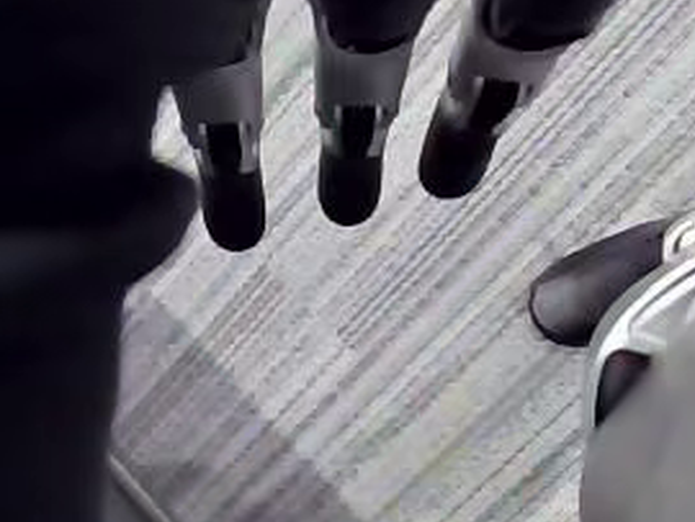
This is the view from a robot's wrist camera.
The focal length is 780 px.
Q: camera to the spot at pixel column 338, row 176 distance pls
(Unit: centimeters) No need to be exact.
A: 18 cm.
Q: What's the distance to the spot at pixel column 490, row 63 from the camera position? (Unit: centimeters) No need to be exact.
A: 13 cm.
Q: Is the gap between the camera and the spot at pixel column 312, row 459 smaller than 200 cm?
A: Yes.
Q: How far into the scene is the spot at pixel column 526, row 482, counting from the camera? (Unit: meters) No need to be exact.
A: 0.62 m.
